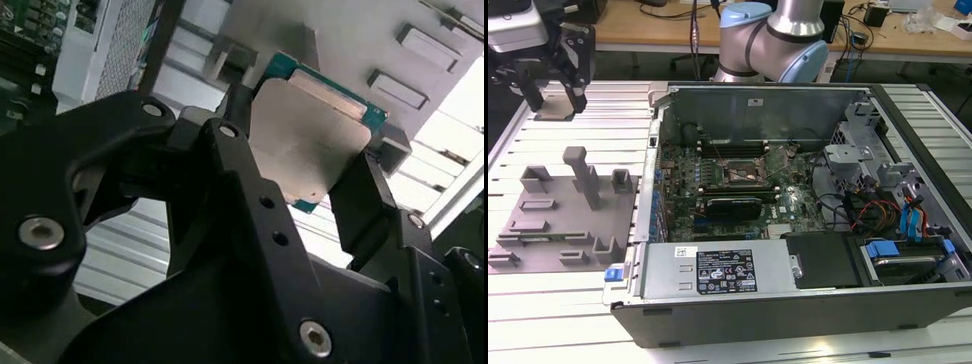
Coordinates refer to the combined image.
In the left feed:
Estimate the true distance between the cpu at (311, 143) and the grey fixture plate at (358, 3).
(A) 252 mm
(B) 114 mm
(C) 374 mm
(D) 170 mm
A
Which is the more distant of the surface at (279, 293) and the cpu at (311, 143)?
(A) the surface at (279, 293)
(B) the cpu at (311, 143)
B
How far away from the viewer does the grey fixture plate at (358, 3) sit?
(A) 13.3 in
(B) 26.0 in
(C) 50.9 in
A
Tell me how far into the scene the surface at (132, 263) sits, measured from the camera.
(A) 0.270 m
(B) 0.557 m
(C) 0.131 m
B
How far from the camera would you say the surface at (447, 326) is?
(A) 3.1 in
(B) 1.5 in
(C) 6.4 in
A
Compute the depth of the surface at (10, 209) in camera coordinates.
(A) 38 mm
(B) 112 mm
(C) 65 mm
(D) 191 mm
C
